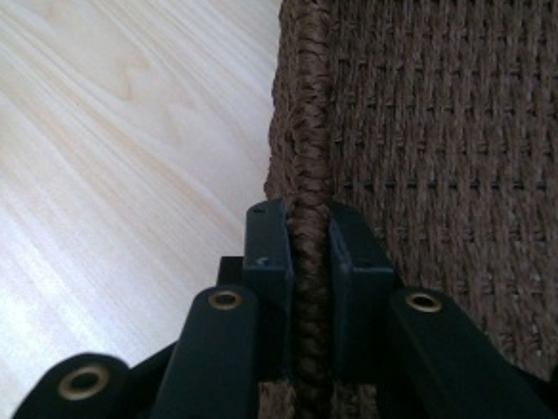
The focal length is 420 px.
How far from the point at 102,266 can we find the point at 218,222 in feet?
0.198

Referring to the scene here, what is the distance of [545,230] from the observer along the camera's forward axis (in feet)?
0.656

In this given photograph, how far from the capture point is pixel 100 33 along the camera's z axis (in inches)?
9.58

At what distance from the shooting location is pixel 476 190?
0.673ft

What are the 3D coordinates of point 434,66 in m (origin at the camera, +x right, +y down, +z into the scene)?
(0.083, -0.077, 0.224)

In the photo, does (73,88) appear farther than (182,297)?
Yes

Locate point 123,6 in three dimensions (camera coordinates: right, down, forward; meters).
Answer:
(-0.097, -0.126, 0.251)

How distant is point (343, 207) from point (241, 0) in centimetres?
20.2

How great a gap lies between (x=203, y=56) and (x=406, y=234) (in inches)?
5.99

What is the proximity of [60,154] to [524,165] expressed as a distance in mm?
238

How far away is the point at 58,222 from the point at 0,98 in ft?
0.283

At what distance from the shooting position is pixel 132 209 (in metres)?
0.209

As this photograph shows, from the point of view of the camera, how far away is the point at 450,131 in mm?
213

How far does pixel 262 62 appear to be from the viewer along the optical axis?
0.242 metres

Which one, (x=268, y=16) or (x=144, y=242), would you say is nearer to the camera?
(x=144, y=242)

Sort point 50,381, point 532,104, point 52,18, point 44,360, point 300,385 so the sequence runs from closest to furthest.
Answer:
point 50,381 → point 300,385 → point 44,360 → point 532,104 → point 52,18

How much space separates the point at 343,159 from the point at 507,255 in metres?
0.087

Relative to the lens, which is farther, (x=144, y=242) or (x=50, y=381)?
(x=144, y=242)

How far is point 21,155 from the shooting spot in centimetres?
21.5

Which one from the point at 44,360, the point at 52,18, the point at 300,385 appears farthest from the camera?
the point at 52,18

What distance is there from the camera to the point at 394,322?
0.225ft

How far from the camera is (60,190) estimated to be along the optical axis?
21.0cm

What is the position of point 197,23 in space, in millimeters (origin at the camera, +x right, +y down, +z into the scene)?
(-50, -113, 249)
